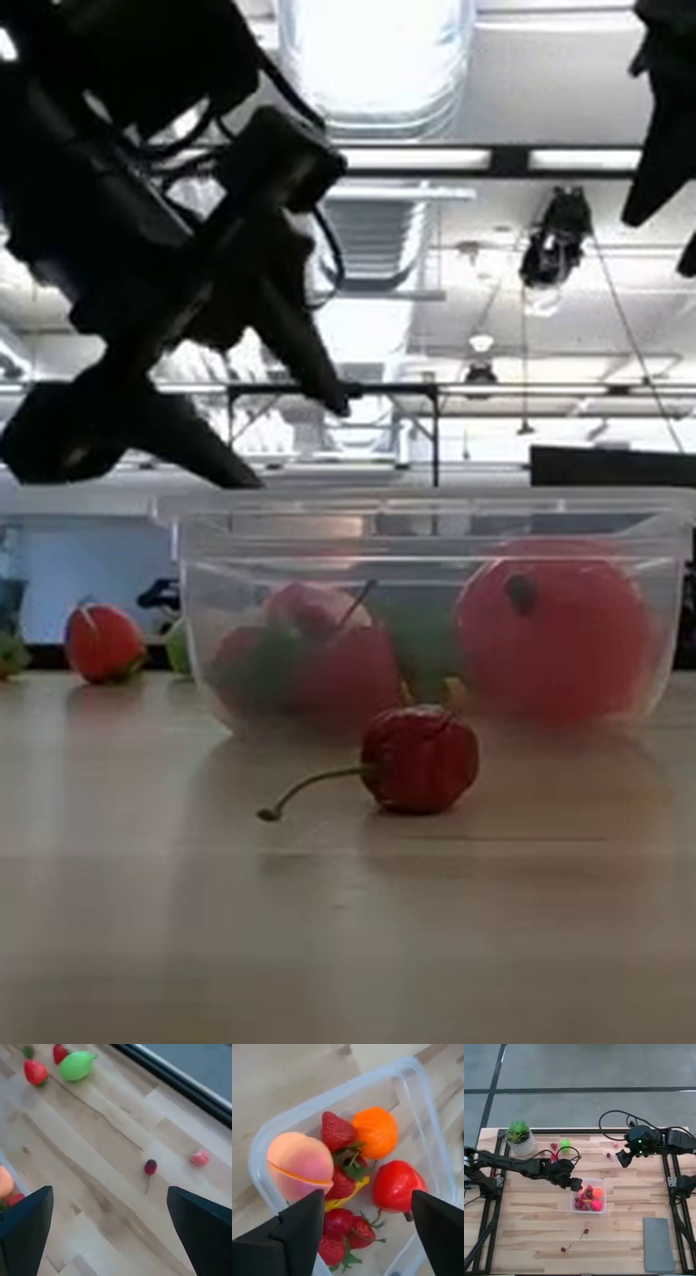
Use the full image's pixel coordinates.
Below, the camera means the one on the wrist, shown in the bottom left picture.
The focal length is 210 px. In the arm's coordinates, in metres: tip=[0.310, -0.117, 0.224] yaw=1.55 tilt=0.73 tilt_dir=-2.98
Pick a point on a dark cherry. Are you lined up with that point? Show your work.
Dark cherry: pixel (150, 1166)
Going straight down, the gripper lands at: (127, 1223)
Gap right in the image ≈ 0.039 m
Gap up in the image ≈ 0.085 m
Image right, in the arm's axes = (cos(yaw), sin(yaw)) = (cos(1.55), sin(1.55)) = (0.021, 1.000)
Image up, in the arm's axes = (-sin(yaw), cos(yaw)) = (-1.000, 0.021)
Move = gap right × image right + gap up × image up = 0.039 × (0.021, 1.000) + 0.085 × (-1.000, 0.021) = (-0.084, 0.041) m
Goal = tip + move = (0.310, -0.117) + (-0.084, 0.041) = (0.226, -0.076) m
Length of the move = √((-0.084)² + 0.041²) = 0.093 m
Lined up (within 0.02 m)? 0.093 ≥ 0.02, so no
